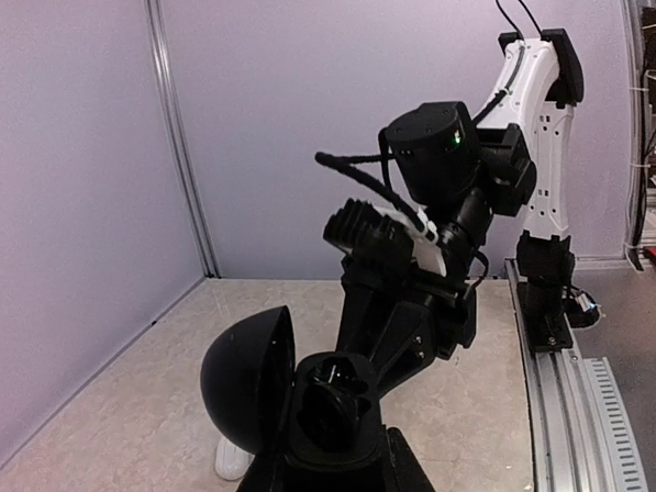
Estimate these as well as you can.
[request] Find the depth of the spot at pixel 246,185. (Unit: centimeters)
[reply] approx. 89.6cm
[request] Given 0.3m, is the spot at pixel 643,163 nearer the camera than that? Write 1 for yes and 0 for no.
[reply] 0
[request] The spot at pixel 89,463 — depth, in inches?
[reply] approx. 16.0in
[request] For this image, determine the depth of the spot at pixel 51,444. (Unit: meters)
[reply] approx. 0.439m
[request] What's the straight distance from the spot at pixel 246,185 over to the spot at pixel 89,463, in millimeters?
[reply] approx. 675mm
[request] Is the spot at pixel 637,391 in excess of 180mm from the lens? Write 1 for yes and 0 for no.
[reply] 1
